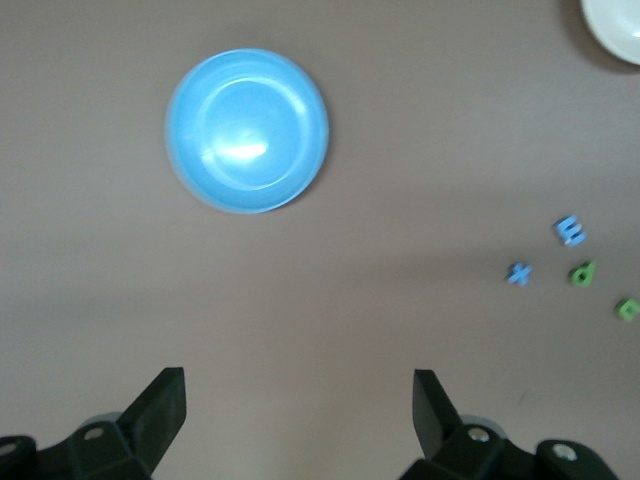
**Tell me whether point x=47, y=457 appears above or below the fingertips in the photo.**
Below.

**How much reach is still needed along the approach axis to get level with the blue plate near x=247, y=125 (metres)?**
Roughly 0.352 m.

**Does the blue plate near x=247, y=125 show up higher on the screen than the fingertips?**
Yes.

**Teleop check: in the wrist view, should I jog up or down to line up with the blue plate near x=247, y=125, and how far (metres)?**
0.185 m up.

